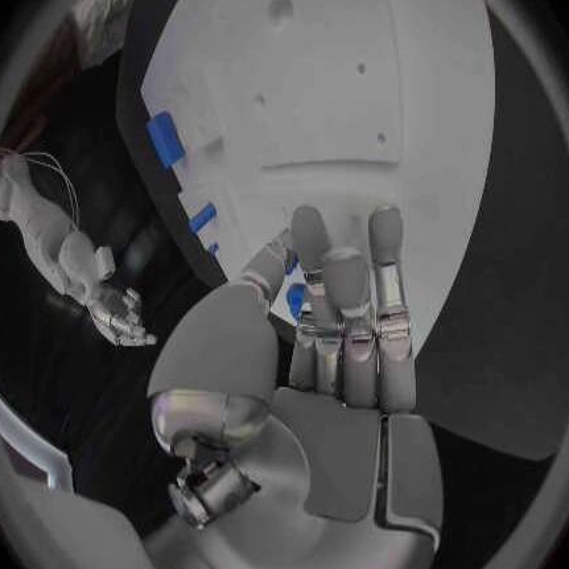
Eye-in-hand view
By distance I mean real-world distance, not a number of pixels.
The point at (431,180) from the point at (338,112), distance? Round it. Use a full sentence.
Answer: The Euclidean distance from the point at (431,180) to the point at (338,112) measures 6 centimeters.
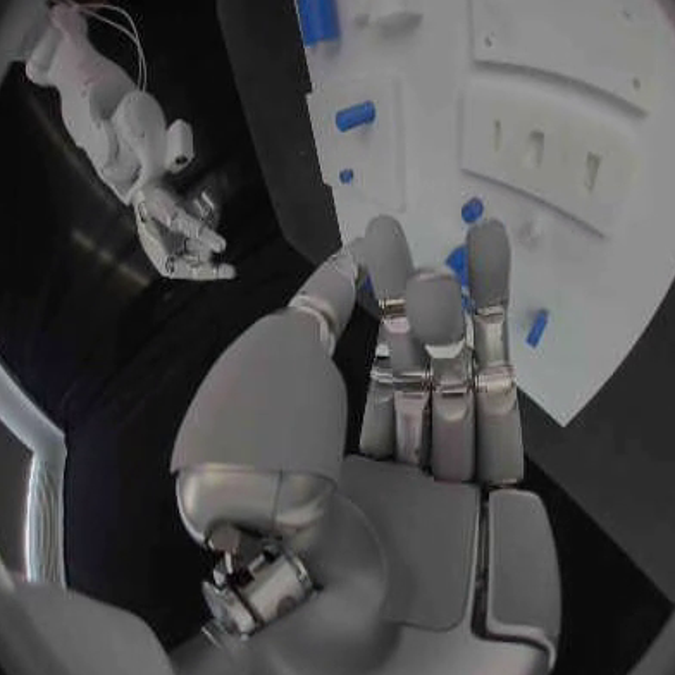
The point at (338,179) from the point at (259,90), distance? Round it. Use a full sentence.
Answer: The Euclidean distance from the point at (338,179) to the point at (259,90) measures 28 centimeters.
